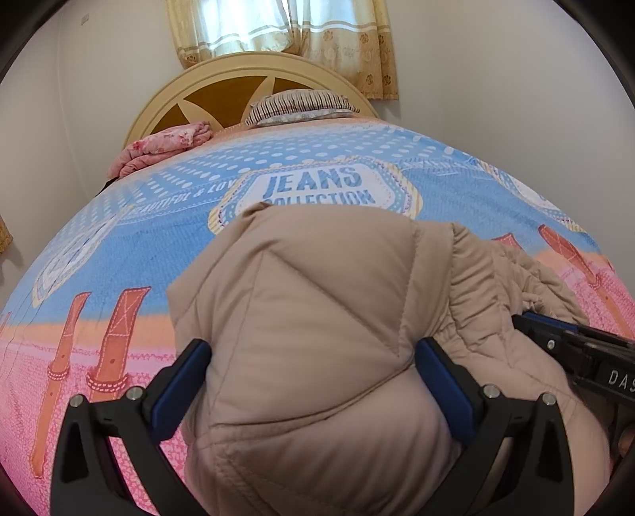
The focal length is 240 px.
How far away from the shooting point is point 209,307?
0.359 ft

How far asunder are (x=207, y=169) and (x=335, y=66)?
1189 millimetres

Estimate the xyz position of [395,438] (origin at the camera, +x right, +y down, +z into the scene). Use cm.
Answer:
(3.2, 6.2, 7.3)

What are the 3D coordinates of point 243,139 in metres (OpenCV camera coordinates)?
(-0.266, -0.523, 0.841)

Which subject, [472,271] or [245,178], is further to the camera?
[245,178]

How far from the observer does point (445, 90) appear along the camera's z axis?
3.555 feet

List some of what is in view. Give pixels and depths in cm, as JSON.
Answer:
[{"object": "pink floral blanket", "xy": [163, 149], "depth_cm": 86.6}, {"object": "headboard", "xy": [234, 76], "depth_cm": 103.5}, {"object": "beige quilted puffer jacket", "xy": [318, 318], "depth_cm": 9.7}]

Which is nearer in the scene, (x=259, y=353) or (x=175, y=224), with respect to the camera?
(x=259, y=353)

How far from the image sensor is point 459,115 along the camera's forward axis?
3.534 feet

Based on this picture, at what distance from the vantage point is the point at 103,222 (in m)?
0.426

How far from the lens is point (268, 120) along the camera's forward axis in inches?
40.11

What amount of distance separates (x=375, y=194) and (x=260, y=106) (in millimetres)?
1081

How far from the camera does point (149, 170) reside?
0.779 m

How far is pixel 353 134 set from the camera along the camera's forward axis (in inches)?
27.17

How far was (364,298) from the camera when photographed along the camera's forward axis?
4.09 inches

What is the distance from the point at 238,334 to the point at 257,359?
0.047ft

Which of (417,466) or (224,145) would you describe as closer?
(417,466)

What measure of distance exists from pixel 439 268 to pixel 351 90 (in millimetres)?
1517
